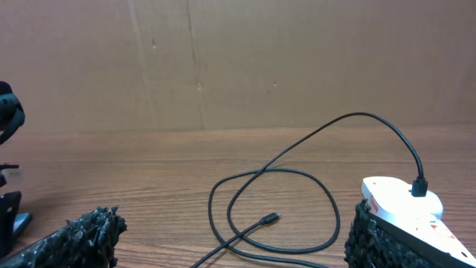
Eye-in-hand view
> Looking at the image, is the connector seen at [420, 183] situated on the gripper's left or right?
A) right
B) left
A
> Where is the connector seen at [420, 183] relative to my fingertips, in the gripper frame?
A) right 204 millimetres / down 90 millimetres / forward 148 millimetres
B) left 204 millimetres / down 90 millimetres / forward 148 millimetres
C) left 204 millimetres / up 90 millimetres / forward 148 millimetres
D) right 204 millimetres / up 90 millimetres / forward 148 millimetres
A
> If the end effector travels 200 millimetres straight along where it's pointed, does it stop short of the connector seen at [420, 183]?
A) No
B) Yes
A
